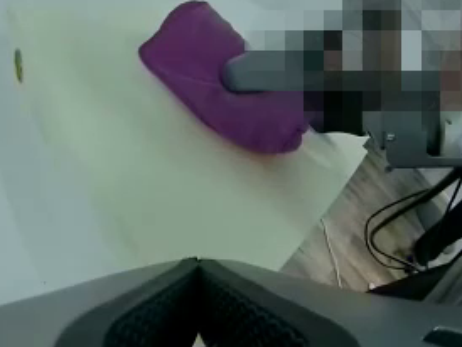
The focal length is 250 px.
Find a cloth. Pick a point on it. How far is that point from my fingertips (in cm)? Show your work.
Where the fingertips would meet: at (214, 260), depth ≈ 11.0 cm
Cloth: at (213, 86), depth ≈ 19.3 cm
Forward = object depth - fingertip depth = 19.3 - 11.0 = 8.3 cm
Right of the fingertips ≈ 0.4 cm
Down from the fingertips ≈ -9.7 cm
Total distance = sqrt(forward^2 + right^2 + down^2) = sqrt(8.3^2 + 0.4^2 + (-9.7)^2) = 12.8 cm
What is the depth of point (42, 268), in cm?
14.0
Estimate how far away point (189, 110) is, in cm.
20.1
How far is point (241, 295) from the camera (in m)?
0.075
